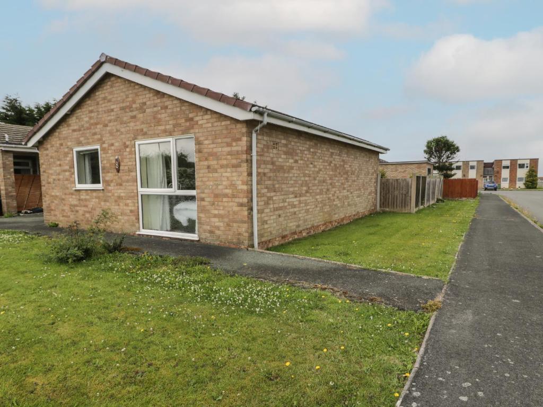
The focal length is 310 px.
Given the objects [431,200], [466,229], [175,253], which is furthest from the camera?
[431,200]

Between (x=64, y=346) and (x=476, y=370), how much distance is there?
12.8 ft

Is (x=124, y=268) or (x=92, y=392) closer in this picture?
(x=92, y=392)

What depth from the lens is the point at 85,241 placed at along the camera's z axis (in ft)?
21.5

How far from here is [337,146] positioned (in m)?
11.2

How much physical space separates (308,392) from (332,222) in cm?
891

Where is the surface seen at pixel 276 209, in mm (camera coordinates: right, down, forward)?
(128, 154, 7895)

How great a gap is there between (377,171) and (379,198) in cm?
141

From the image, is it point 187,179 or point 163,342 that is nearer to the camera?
point 163,342

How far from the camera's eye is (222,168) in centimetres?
718

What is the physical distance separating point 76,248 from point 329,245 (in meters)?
5.68

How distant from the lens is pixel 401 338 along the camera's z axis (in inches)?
127

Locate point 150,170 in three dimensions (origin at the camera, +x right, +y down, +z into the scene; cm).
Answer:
(-329, -90, 845)

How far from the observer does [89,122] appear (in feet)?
31.1

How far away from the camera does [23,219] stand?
1303 centimetres

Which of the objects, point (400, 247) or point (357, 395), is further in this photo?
point (400, 247)

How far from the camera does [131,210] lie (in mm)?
8906

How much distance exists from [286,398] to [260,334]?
3.21 feet

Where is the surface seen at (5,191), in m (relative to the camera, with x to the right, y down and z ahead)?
(-12.25, -0.57, 14.36)

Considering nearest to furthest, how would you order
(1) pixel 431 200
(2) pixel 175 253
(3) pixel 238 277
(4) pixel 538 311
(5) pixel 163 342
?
(5) pixel 163 342
(4) pixel 538 311
(3) pixel 238 277
(2) pixel 175 253
(1) pixel 431 200

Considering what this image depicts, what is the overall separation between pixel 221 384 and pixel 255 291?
1960 millimetres

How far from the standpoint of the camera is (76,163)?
10023mm

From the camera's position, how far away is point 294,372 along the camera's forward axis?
8.84 feet
